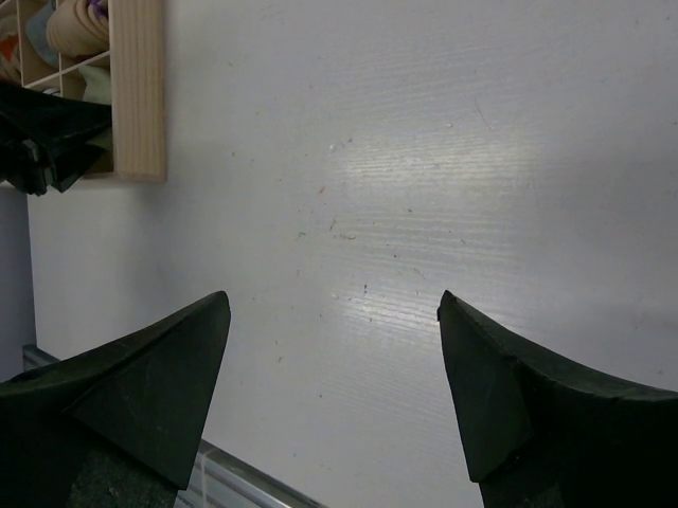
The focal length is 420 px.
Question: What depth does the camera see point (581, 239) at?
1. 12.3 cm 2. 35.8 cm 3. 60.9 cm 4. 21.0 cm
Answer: 4

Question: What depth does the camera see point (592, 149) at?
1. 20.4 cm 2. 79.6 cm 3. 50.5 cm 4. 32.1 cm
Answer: 1

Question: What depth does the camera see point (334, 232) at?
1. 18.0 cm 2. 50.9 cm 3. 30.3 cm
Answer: 3

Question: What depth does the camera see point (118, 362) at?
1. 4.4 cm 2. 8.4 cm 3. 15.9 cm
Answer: 2

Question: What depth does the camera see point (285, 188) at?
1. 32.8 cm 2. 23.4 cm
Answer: 1

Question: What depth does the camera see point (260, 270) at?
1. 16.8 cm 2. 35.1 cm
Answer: 2

